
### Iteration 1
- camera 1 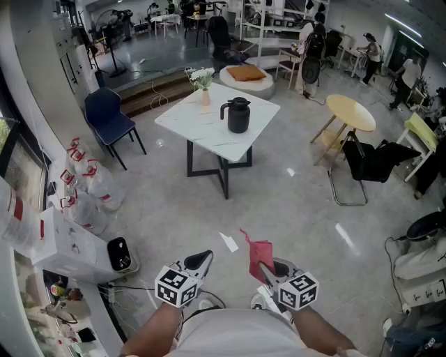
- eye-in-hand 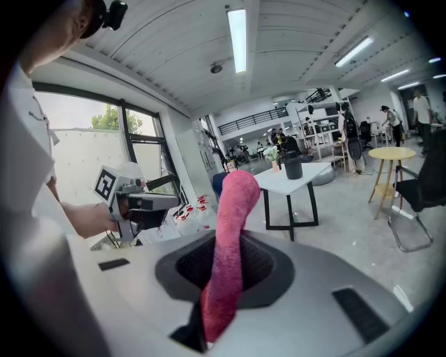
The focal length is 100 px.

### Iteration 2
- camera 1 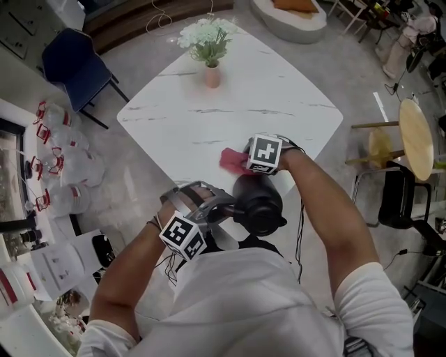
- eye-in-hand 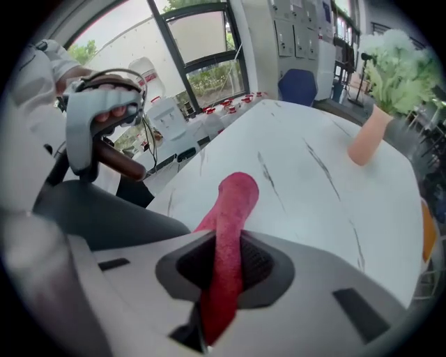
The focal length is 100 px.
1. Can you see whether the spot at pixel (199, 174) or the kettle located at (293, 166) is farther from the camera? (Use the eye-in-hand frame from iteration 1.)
The spot at pixel (199, 174)
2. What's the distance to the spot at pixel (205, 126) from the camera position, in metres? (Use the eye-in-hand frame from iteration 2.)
Approximately 1.29 meters
